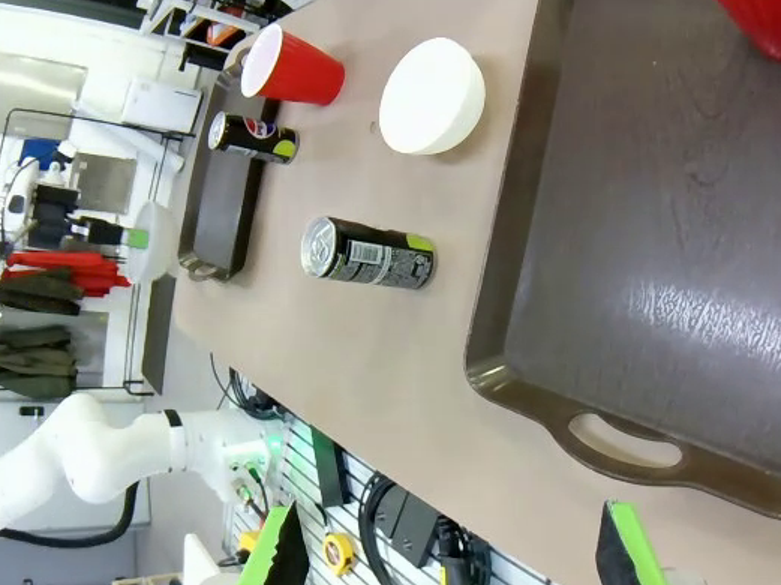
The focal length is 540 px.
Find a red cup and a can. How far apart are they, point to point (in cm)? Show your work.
Red cup: at (284, 68), depth ≈ 56.0 cm
Can: at (344, 251), depth ≈ 42.5 cm
Difference in the image plane ≈ 27.9 cm
Depth difference = 56.0 - 42.5 = 13.5 cm
Distance = √(difference in the image plane² + depth difference²) = √(27.9² + 13.5²) = 31.0 cm
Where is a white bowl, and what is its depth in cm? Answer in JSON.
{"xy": [433, 95], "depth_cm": 43.6}
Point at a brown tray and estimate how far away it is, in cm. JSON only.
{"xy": [687, 260], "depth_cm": 32.8}
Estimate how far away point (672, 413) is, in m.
0.336
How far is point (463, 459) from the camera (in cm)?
47.0
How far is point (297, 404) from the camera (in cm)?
67.2
